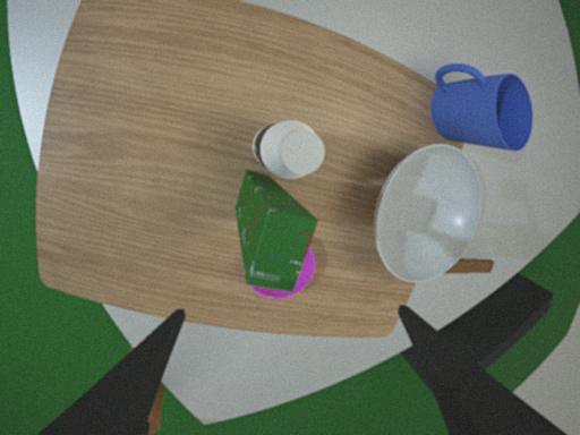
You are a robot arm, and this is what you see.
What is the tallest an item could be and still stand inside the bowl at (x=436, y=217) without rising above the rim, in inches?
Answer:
roughly 2.1 inches
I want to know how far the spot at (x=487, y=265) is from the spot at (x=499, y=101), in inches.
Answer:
roughly 11.5 inches
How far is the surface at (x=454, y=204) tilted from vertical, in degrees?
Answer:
roughly 42 degrees
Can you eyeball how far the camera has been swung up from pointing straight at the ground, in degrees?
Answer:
roughly 21 degrees
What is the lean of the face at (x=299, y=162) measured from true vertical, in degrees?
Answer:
roughly 90 degrees
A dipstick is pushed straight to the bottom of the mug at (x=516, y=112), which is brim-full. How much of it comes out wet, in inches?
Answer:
roughly 4.0 inches
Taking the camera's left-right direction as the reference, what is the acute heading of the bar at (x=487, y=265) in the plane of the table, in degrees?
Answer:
roughly 11 degrees
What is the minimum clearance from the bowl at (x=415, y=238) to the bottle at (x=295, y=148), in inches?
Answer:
roughly 3.3 inches
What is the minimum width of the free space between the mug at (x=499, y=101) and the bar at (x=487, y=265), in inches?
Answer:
roughly 7.0 inches
